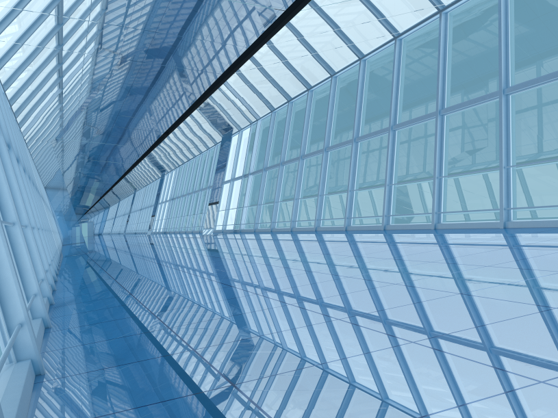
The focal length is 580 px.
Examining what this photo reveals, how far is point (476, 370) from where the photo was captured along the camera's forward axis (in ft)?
9.55

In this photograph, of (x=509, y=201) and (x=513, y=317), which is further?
(x=509, y=201)

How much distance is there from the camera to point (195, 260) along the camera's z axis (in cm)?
1199

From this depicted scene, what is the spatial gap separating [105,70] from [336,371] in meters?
10.6

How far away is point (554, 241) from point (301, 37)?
5408 millimetres

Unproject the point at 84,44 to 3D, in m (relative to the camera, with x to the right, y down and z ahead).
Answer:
(-3.66, -2.96, 10.50)

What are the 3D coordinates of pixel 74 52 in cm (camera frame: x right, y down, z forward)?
(-404, -294, 1106)

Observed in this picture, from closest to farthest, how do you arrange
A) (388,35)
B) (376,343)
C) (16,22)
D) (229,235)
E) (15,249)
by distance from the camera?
1. (376,343)
2. (15,249)
3. (16,22)
4. (388,35)
5. (229,235)

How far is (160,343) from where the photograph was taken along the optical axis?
176 inches

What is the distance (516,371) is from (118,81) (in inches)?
467

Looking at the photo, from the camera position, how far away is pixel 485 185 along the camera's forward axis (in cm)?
4375

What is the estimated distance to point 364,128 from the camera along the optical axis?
39252mm

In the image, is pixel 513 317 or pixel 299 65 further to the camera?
pixel 299 65

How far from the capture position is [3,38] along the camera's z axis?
10.5 m

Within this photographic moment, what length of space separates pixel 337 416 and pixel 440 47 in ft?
36.1

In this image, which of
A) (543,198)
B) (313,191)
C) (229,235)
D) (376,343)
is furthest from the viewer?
(543,198)

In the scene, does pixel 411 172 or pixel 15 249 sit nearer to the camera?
pixel 15 249

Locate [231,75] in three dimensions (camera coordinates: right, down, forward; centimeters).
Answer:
(-102, -275, 1226)

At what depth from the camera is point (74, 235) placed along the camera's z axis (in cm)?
2357

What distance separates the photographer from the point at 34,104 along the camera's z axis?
16.2 m

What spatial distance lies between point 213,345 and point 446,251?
440 centimetres

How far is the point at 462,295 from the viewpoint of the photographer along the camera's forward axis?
4728mm

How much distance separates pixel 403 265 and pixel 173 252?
9.95 m
